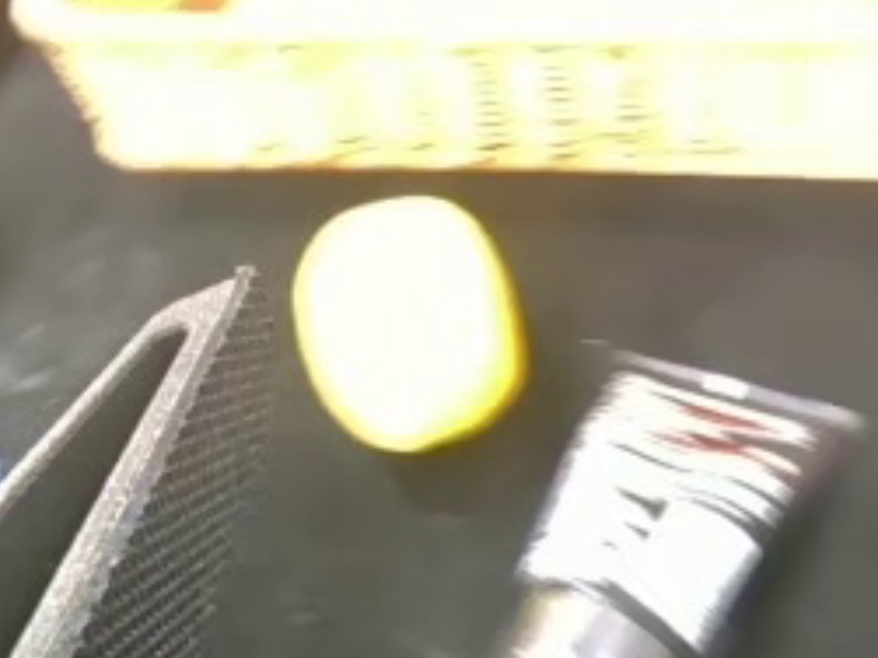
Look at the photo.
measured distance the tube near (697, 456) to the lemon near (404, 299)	3.7 inches
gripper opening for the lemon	2.5 inches
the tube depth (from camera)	12.6 inches
